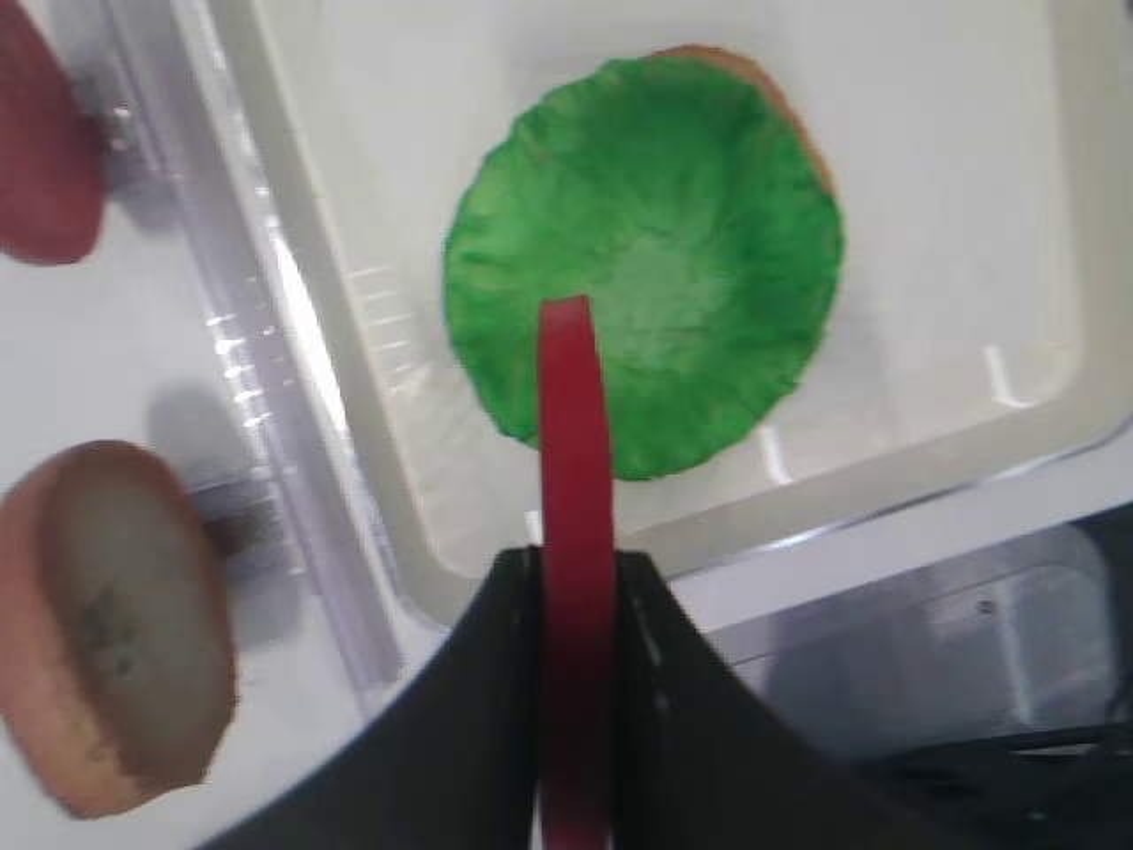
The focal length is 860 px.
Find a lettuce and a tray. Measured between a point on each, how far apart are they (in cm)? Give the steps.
Lettuce: at (662, 266), depth ≈ 25.9 cm
Tray: at (992, 213), depth ≈ 28.1 cm
Gap across the image ≈ 10.9 cm
Depth gap = 28.1 - 25.9 = 2.2 cm
Straight-line distance = sqrt(gap across the image^2 + depth gap^2) = sqrt(10.9^2 + 2.2^2) = 11.1 cm
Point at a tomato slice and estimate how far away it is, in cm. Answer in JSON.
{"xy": [570, 463], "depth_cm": 10.2}
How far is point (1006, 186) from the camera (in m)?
0.28
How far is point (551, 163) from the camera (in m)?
0.25
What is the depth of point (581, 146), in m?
0.25
